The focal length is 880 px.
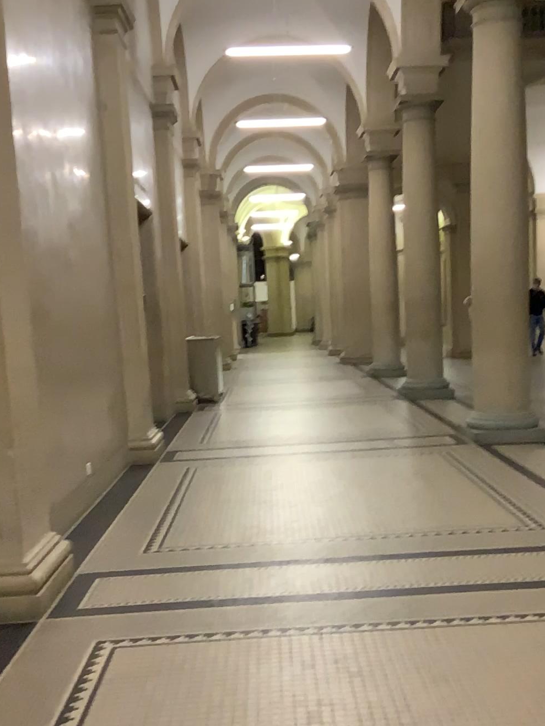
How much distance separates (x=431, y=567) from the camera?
4.48 meters

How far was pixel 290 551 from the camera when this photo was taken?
487 cm

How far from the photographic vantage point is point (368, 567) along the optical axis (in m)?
4.53

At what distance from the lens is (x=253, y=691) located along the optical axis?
3142mm

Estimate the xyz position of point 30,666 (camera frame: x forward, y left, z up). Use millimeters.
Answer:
(3485, 968, -1215)

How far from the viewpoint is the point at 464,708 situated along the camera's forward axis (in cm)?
292

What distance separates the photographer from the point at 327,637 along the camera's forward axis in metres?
3.63

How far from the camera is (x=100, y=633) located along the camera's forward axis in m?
3.81

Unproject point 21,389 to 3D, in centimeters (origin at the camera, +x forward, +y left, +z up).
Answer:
(427, 120, -13)

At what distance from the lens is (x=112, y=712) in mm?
3040

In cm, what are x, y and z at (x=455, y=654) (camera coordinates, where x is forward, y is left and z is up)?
(337, -72, -115)

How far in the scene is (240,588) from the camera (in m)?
4.32
